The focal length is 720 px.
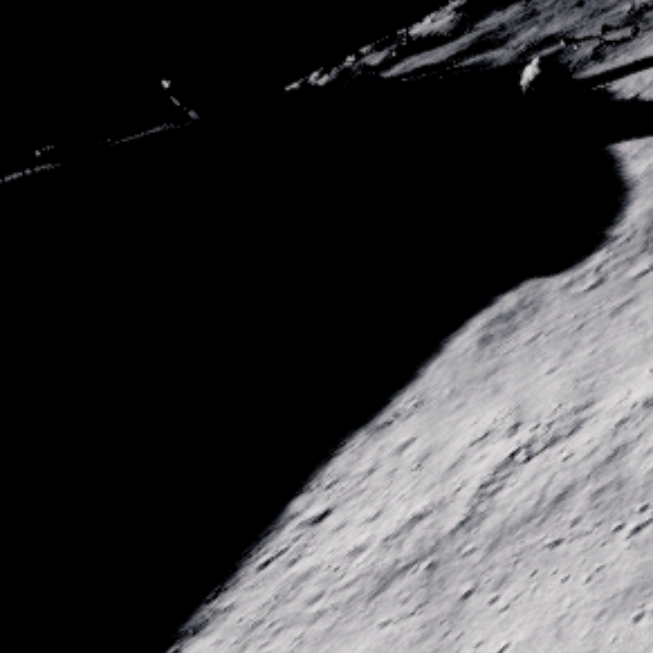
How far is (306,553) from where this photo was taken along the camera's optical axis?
70.6ft

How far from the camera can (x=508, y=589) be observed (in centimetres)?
1440

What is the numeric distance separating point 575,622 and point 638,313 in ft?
47.1

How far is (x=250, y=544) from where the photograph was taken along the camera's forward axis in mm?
24133

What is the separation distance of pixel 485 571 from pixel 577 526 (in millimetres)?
2302

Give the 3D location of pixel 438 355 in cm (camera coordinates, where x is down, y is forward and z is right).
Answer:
(138, 3024, 485)

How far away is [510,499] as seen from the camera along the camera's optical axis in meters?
17.6

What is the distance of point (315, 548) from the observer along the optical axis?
21.4 meters

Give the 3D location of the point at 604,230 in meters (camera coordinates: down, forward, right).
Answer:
(-4.48, 34.59, 13.53)

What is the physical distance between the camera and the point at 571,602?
12866mm

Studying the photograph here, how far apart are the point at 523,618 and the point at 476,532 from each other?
12.9ft

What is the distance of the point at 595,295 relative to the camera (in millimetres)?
27446

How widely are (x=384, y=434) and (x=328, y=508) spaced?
12.9 ft

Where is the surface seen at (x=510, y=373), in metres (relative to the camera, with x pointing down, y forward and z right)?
(1.75, 24.73, 6.52)

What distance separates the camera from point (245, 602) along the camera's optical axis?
825 inches

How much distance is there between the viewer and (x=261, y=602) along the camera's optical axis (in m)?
20.4
